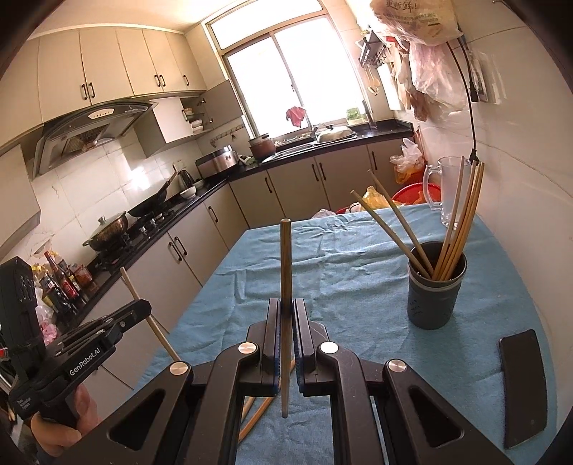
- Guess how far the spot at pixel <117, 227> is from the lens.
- Approx. 96.9 centimetres
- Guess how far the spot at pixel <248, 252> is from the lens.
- Approx. 61.3 centimetres
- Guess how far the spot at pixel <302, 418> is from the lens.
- Approx. 21.2 centimetres
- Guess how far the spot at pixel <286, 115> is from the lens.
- Approx. 158.8 centimetres
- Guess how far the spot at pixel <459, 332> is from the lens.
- Approx. 21.7 centimetres
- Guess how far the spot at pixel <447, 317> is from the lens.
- Approx. 22.9 centimetres
